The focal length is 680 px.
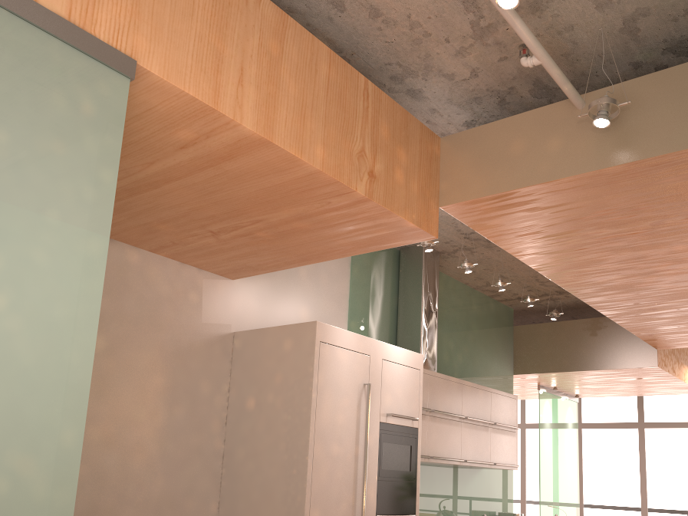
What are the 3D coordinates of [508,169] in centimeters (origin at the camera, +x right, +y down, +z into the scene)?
(82, -43, 341)

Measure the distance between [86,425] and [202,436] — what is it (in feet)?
2.56

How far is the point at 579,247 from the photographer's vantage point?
160 inches

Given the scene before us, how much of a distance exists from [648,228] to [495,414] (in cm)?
307

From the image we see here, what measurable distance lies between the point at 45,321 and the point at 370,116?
188 centimetres

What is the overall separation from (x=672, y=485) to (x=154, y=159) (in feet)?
33.2

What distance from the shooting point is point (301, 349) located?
4.03 m

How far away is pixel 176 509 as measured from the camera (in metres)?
3.85

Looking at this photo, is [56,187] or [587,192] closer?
[56,187]

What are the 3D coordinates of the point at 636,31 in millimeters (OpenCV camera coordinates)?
(1314, -1008, 3156)

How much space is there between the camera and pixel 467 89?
144 inches

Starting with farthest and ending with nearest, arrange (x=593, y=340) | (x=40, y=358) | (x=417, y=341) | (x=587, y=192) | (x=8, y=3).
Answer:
(x=593, y=340) → (x=417, y=341) → (x=587, y=192) → (x=8, y=3) → (x=40, y=358)

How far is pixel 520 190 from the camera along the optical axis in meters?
3.37

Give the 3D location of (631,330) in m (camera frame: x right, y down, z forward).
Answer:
(2.58, 0.65, 6.01)

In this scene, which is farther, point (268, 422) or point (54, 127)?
point (268, 422)

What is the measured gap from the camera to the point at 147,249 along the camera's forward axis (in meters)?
4.00

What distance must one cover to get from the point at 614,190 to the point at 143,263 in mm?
2596

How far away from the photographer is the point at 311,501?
3.71 meters

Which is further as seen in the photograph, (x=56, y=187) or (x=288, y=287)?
(x=288, y=287)

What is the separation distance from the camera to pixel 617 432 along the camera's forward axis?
10874 mm

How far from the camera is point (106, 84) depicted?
6.97 feet

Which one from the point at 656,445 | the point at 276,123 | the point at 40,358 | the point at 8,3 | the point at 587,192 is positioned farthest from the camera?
the point at 656,445

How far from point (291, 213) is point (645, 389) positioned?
6.52 meters
